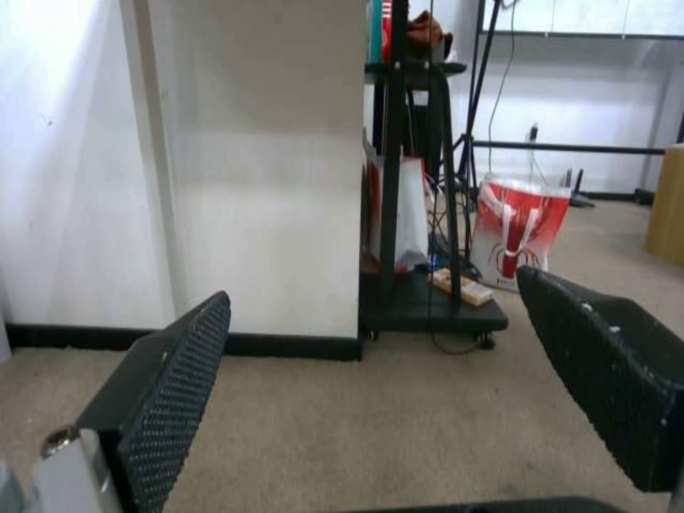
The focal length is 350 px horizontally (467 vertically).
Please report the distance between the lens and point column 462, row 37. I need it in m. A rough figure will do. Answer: I'd estimate 2.52 m.
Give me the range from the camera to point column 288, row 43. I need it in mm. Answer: Somewhere near 739 mm.
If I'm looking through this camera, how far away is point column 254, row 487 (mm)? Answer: Estimated at 602 mm.
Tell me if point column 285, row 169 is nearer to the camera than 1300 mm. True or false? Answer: True.
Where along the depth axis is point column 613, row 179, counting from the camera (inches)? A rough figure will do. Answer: Depth: 114 in.
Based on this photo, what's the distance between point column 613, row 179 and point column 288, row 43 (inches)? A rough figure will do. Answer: Somewhere around 126 in.
